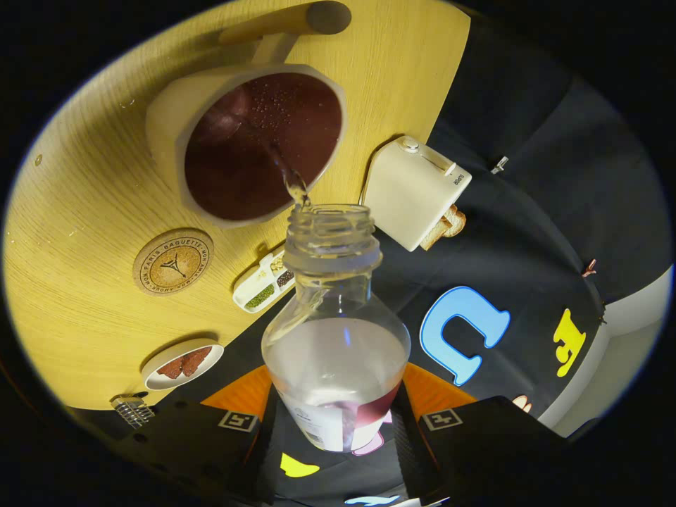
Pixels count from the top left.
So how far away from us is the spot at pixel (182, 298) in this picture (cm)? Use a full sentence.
In this image, the depth of the spot at pixel (182, 298) is roughly 23.6 centimeters.
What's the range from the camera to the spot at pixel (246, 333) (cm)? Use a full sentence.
In camera coordinates, the spot at pixel (246, 333) has a depth of 56.6 centimeters.
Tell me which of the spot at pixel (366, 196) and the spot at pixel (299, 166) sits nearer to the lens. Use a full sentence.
Comparing the spot at pixel (366, 196) with the spot at pixel (299, 166), the nearer to the camera is the spot at pixel (299, 166).
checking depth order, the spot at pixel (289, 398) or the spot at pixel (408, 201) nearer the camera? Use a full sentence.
Of the two, the spot at pixel (289, 398) and the spot at pixel (408, 201), the one nearest the camera is the spot at pixel (289, 398).
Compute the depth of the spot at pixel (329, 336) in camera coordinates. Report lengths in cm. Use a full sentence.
Seen from the camera, the spot at pixel (329, 336) lies at a depth of 7.8 centimeters.
